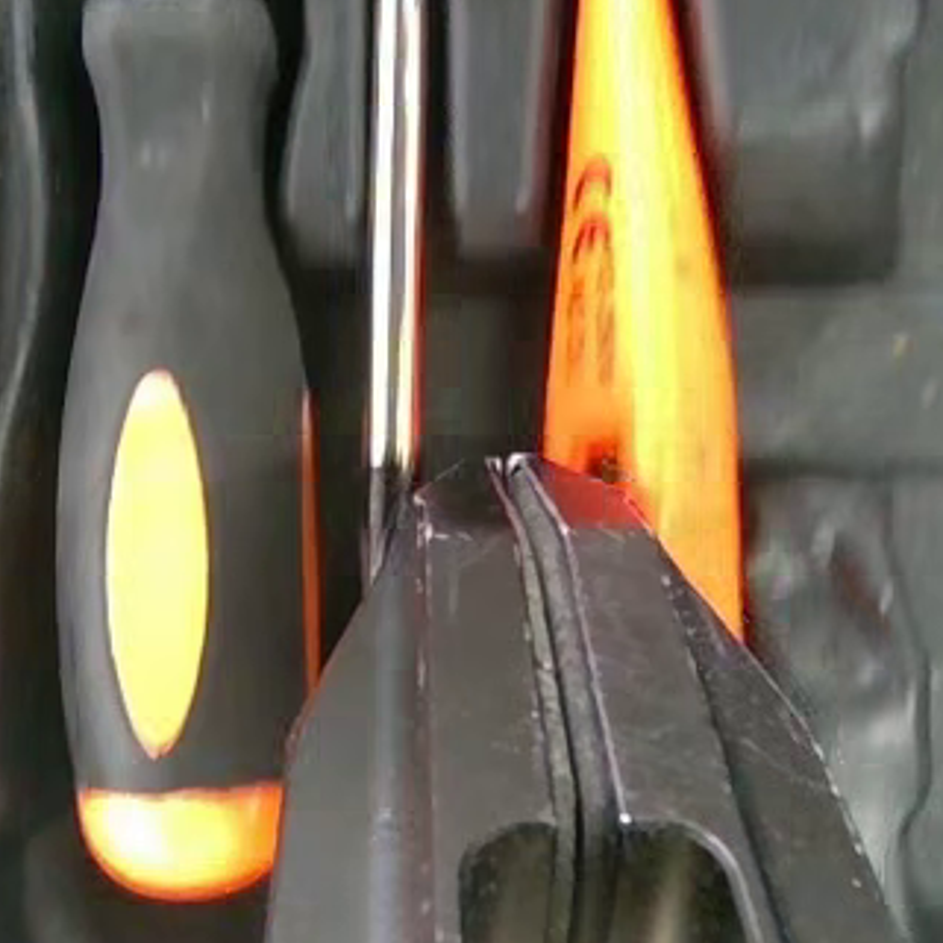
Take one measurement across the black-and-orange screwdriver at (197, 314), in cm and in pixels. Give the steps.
Physical span ≈ 1.9 cm
Opposite edges: (77, 319), (292, 311)
Span in the image = √((292 − 77)² + (319 − 311)²) = 215 px
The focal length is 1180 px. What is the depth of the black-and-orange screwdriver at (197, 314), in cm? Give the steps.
Distance = focal length × physical span / span in the image = 1180 × 1.9 / 215 = 10.4 cm
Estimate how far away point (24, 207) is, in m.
0.111
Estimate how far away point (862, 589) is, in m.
0.097
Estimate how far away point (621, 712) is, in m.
0.064
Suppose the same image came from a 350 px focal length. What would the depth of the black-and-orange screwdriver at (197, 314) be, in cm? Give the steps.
Distance = focal length × physical span / span in the image = 350 × 1.9 / 215 = 3.1 cm
